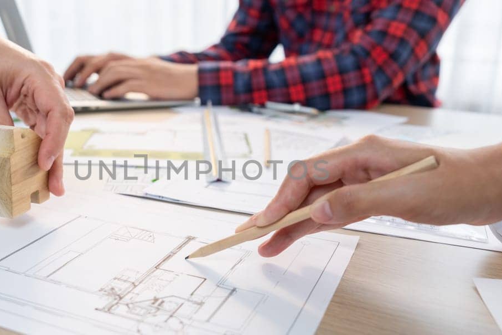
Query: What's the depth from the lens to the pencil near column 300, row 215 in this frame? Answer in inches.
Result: 16.3 in
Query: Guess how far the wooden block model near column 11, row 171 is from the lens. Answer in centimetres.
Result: 48.2 cm
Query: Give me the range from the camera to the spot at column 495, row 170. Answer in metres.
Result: 0.395 m
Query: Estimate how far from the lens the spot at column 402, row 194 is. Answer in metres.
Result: 0.395 m
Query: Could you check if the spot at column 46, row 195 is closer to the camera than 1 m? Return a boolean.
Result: true
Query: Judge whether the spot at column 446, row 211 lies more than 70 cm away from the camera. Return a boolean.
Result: false
